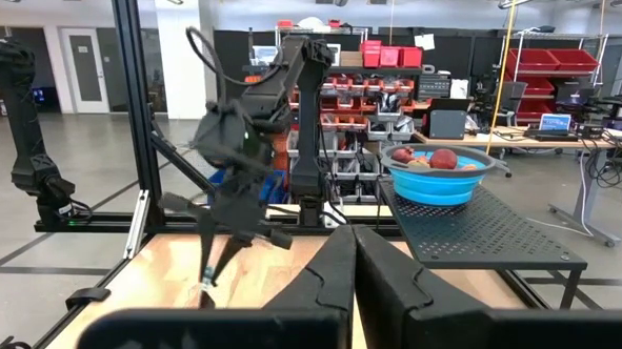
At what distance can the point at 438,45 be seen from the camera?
14.965 ft

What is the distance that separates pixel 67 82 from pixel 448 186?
237.66 inches

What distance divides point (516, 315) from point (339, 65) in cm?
229.7

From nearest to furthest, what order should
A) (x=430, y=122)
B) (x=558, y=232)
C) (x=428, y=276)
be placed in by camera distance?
(x=428, y=276)
(x=430, y=122)
(x=558, y=232)

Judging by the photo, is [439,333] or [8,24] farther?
[8,24]

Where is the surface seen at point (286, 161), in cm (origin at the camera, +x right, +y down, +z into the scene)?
(-19.2, -10.5, 272.8)

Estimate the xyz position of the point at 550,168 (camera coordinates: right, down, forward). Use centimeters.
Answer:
(299.8, -7.2, 412.9)

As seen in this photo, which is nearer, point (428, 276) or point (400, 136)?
point (428, 276)

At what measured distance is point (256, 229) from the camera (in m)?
0.455

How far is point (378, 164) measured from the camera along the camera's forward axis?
2.387m

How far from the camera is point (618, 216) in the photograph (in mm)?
2894

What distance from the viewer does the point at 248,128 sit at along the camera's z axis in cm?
41.3

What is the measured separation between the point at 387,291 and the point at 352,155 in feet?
7.497

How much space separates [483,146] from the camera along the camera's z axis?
7.194ft

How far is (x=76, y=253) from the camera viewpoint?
2.235 metres

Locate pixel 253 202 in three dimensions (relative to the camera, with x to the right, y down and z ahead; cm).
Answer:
(-7.4, 3.6, 43.9)

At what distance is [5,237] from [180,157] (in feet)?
8.511

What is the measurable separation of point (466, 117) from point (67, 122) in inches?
225.14

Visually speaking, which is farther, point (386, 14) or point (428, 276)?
point (386, 14)

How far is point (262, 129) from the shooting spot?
0.455 meters

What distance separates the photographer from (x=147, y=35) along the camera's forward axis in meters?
4.854

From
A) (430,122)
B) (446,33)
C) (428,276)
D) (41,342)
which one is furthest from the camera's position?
(446,33)

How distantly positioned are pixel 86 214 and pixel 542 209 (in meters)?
3.435
